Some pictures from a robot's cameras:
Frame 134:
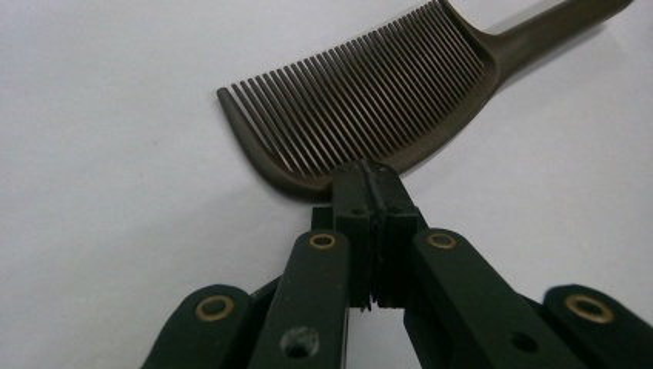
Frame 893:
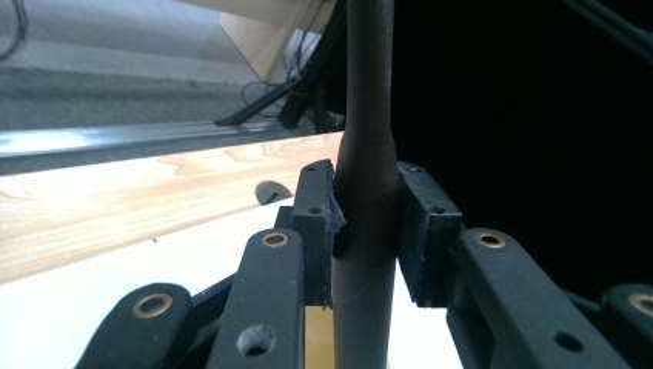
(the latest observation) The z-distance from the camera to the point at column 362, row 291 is 97 millimeters.
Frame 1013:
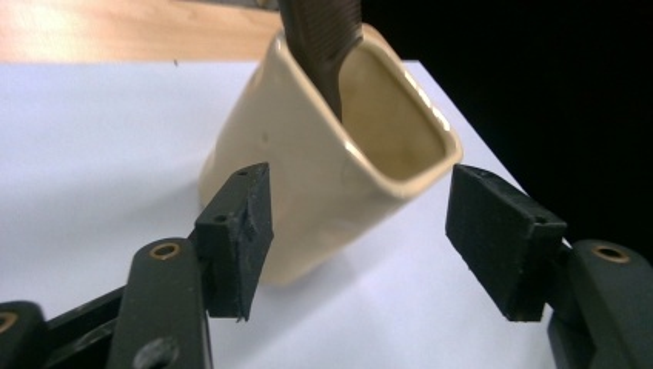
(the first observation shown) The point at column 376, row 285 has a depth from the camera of 77 millimeters.
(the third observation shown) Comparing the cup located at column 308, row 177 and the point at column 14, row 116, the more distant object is the point at column 14, row 116.
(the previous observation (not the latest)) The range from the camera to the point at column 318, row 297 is 81 millimeters.
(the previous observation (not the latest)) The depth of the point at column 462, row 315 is 75 millimeters.
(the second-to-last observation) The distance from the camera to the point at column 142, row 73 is 1474 millimeters.
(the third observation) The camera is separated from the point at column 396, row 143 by 184 millimeters.
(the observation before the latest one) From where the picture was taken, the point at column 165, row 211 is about 315 millimeters away.
